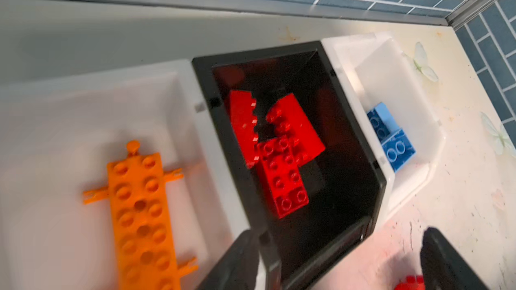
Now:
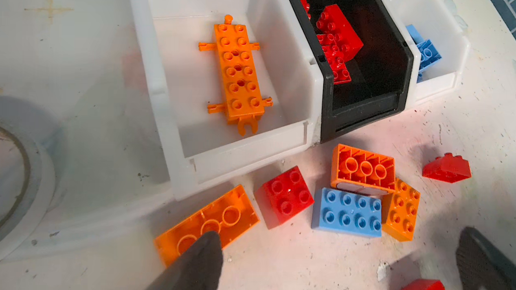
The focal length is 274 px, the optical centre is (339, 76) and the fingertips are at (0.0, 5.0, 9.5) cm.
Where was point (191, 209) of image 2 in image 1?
out of view
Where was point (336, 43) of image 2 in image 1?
[290, 150]
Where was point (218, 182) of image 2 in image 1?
out of view
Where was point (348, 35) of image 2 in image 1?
[305, 139]
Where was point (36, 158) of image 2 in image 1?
out of view
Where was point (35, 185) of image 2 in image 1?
out of view
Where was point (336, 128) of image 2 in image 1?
out of view
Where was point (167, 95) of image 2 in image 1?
out of view
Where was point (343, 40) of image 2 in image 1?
[299, 146]
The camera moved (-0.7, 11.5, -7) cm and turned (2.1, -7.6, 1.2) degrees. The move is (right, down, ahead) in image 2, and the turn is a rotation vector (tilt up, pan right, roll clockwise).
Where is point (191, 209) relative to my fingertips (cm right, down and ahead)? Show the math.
Same point in image 1: out of view, so can't triangulate
Depth ≈ 21.7 cm
Right of the camera ≈ -11.7 cm
Down from the camera ≈ 9.7 cm
From the fingertips = (right, down, depth) − fingertips = (-11.7, 9.7, 21.7) − (0.0, 5.0, 9.5) = (-11.7, 4.7, 12.2) cm
Between the fingers? no
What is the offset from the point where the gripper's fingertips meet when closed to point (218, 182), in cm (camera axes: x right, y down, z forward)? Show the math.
Same point in image 1: out of view, so can't triangulate
Depth ≈ 20.5 cm
Right of the camera ≈ -9.0 cm
Down from the camera ≈ 7.3 cm
From the fingertips = (right, down, depth) − fingertips = (-9.0, 7.3, 20.5) − (0.0, 5.0, 9.5) = (-9.0, 2.3, 11.0) cm
Between the fingers? no
